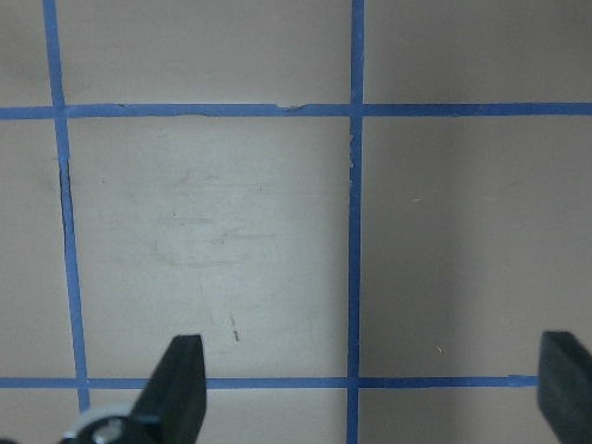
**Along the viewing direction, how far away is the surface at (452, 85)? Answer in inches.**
About 17 inches

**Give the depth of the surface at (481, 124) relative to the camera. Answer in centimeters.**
About 44 centimeters

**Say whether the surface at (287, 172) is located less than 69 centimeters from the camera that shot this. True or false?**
True

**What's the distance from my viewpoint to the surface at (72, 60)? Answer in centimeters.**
About 45 centimeters

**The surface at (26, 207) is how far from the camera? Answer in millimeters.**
About 476 millimeters

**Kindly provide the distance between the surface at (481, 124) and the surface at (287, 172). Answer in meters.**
About 0.16 meters

